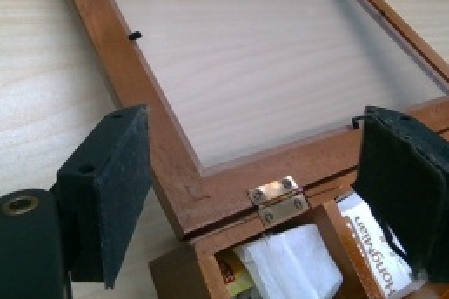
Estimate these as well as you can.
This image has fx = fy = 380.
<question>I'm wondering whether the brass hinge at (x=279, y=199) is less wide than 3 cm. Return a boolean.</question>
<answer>True</answer>
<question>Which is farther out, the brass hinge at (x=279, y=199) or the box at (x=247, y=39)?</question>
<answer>The box.</answer>
